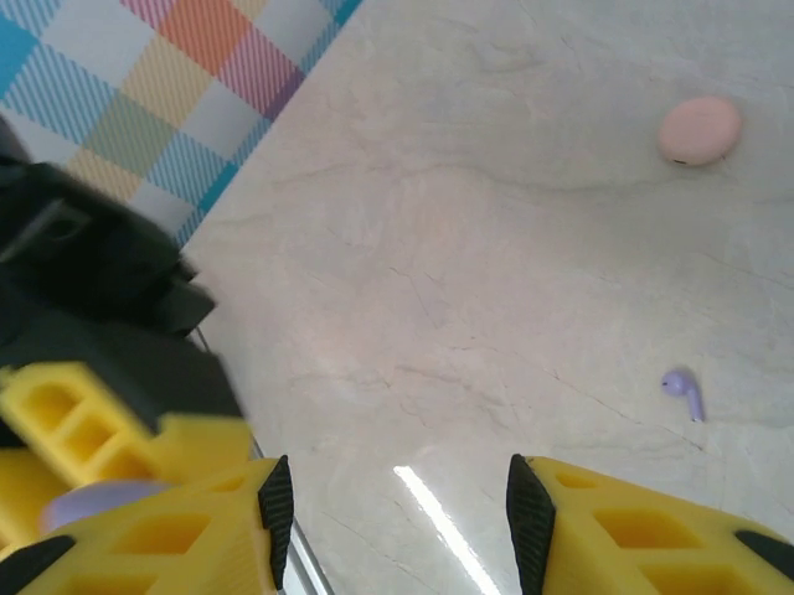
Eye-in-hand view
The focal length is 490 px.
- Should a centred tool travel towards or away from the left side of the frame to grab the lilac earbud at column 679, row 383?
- Away from
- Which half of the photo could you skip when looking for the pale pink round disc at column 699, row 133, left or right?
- Left
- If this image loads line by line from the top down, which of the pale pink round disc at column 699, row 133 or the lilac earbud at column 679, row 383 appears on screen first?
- The pale pink round disc
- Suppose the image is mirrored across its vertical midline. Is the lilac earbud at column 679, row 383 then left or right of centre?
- Left
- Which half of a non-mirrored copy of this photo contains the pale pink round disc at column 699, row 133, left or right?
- Right
